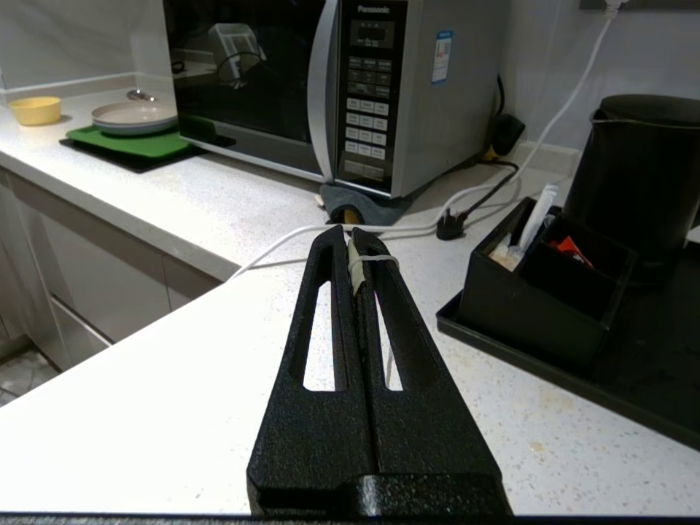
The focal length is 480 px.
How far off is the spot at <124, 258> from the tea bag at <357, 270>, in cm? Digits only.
79.8
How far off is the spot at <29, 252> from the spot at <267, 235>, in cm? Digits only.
85.7
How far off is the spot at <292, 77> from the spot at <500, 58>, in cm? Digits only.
38.9
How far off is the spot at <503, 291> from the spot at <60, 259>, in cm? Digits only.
98.2
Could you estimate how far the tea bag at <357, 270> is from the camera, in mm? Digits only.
108
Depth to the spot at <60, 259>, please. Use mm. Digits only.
1013
